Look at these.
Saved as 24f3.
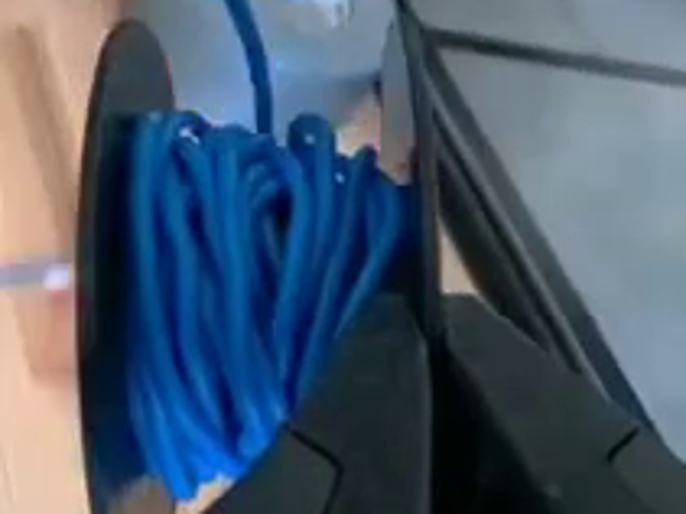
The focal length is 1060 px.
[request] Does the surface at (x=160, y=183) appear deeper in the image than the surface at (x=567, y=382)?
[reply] Yes.
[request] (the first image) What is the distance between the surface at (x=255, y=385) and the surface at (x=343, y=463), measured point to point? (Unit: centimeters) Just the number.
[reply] 5.2
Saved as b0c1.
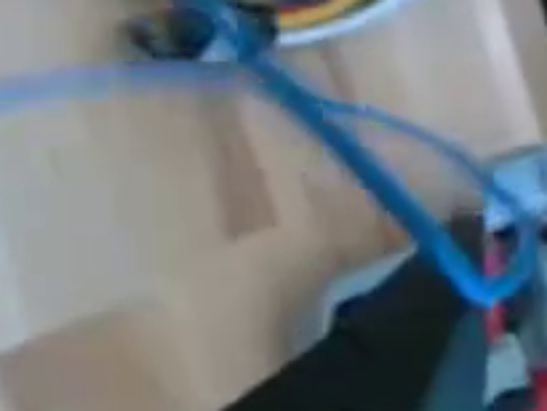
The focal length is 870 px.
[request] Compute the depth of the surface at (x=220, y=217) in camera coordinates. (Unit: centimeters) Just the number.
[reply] 26.7
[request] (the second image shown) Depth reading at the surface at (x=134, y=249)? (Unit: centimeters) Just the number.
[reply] 25.0
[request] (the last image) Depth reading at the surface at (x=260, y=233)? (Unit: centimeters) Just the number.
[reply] 27.5
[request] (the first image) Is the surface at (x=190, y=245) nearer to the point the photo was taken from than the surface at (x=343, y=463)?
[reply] No.
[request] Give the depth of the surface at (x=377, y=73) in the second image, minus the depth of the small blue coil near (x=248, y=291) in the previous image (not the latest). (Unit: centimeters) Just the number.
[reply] 19.5
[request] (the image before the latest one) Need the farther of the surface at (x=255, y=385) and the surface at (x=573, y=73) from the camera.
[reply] surface at (x=573, y=73)
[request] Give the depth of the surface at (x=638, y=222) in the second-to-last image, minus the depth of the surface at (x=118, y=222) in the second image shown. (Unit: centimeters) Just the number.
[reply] 208.4
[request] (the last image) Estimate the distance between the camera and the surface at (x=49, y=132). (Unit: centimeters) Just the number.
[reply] 24.0
